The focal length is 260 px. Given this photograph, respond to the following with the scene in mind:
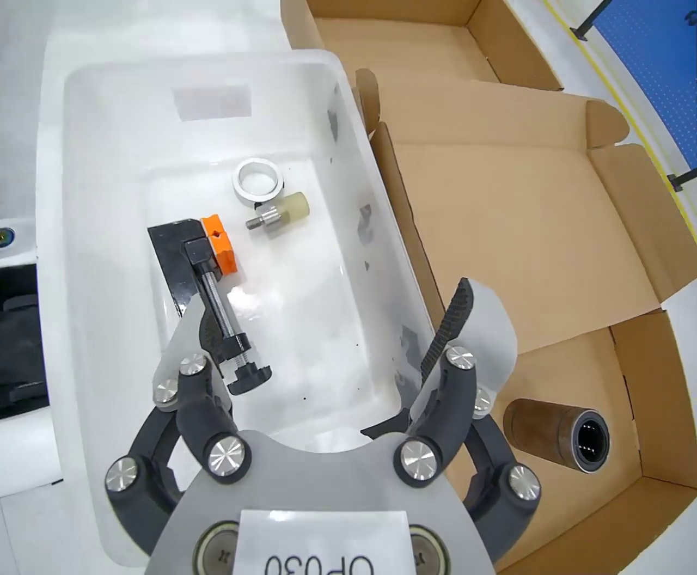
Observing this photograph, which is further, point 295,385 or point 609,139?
point 609,139

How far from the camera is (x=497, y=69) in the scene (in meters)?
0.362

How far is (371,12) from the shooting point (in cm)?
34.0

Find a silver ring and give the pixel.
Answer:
[259, 182]

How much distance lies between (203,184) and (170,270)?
0.114 m

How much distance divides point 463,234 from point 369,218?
9.2 centimetres

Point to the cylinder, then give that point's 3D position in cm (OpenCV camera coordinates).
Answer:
(555, 435), at (18.2, 12.0, 20.4)

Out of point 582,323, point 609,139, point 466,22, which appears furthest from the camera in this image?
point 466,22

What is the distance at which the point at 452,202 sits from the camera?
0.754 feet

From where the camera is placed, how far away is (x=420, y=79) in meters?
0.234

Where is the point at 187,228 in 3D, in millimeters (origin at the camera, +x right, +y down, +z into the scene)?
(-106, -42, 187)

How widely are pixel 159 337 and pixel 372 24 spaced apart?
18.85 inches

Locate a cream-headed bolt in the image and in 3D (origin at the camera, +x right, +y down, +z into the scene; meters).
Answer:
(281, 213), at (-0.049, -0.068, 0.240)

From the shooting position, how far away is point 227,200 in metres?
0.251

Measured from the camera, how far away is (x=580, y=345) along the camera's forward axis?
289mm

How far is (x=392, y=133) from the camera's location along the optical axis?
23.4 centimetres

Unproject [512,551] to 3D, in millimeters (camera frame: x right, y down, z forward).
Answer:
(173, 252, 233)

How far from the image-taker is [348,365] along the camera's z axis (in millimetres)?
230

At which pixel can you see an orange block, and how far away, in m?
[221, 245], 0.192 m

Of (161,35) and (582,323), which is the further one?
(161,35)

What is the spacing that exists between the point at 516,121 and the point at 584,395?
12.28 inches
